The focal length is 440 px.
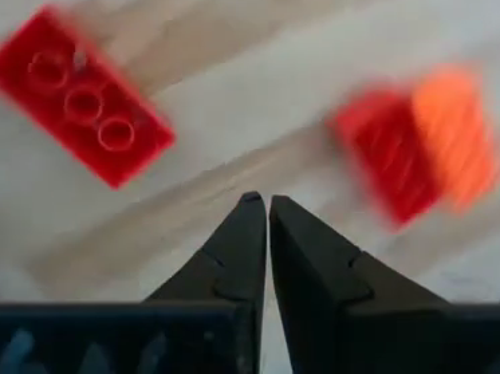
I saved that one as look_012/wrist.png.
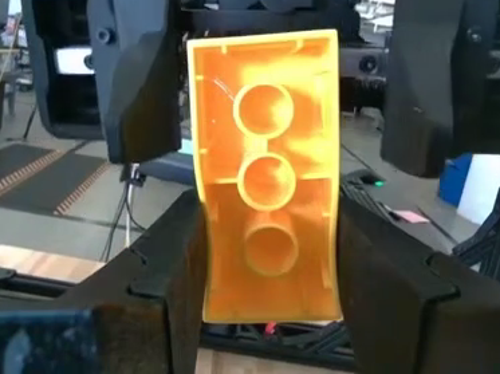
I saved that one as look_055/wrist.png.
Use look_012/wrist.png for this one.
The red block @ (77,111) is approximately 3.2 cm in width.
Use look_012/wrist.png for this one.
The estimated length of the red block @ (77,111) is 6.6 cm.
